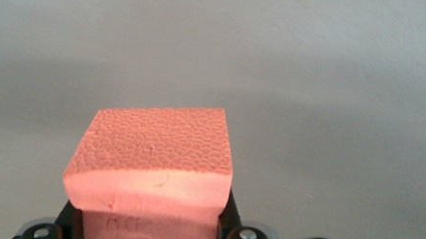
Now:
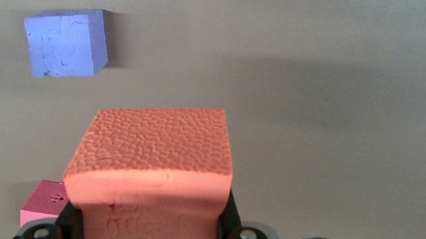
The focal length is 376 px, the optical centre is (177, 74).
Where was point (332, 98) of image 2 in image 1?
[73, 63]
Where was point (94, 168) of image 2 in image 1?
moved
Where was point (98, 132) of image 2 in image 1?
moved
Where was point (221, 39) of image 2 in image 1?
out of view
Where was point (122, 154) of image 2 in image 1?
moved
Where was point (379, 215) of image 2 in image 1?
hidden
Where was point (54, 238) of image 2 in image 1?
on the gripper
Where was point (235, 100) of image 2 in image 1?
out of view
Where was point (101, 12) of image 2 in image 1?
out of view
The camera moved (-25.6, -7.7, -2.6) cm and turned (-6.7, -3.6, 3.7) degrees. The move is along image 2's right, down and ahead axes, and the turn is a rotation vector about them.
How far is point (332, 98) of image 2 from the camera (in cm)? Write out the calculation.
In image 1: (73, 63)
Lens distortion: small
With the camera's turn undone = (73, 63) rotated by (6.7, 3.6, -3.7) degrees = (95, 25)
Disparity in x = 95 - 332 = -237 px
Pixels from centre = 95 - 177 = -82 px
Depth = (focal length * move right - pixels from centre * move ahead) / disparity = (376 * (-25.6) - (-82) * (-2.6)) / (-237) = (-9625.6 - 213.2) / (-237) = -9838.8 / (-237) = 41.5 cm
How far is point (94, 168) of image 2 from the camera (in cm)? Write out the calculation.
In image 1: it moved, so can't triangulate
Estimated depth ~ 13.3 cm
